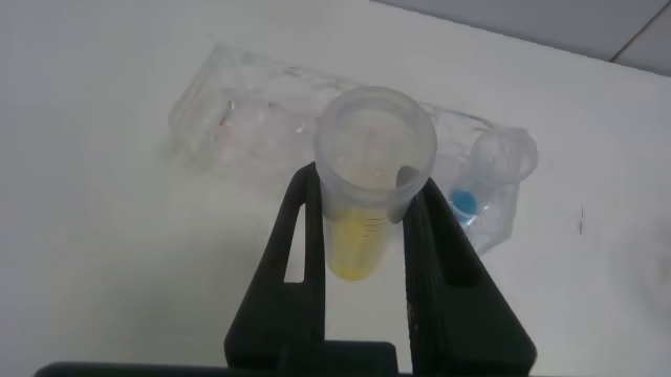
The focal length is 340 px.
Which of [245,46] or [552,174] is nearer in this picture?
[552,174]

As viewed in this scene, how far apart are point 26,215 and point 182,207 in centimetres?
13.3

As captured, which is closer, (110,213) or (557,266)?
(557,266)

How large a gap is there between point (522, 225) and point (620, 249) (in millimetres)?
77

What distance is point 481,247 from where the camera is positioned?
269 millimetres

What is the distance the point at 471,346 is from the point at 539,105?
0.334 metres

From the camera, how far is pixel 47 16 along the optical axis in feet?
1.255

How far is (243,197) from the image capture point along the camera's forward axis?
29.1cm

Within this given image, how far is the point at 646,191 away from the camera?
0.291 metres

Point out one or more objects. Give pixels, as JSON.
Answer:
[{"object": "yellow tube", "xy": [369, 179]}]

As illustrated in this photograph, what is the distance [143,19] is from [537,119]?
431mm

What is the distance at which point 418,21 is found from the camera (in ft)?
1.232

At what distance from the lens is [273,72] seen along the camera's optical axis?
348 mm

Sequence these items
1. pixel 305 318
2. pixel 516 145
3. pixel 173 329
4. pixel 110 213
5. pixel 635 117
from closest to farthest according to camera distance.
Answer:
1. pixel 305 318
2. pixel 516 145
3. pixel 173 329
4. pixel 110 213
5. pixel 635 117

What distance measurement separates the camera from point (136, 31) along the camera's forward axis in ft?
1.222

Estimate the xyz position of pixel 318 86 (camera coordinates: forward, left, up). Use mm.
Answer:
(337, 15, 105)

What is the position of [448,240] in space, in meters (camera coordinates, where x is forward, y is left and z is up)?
(0.091, -0.031, -0.013)

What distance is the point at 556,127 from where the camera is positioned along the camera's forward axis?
31.8 cm
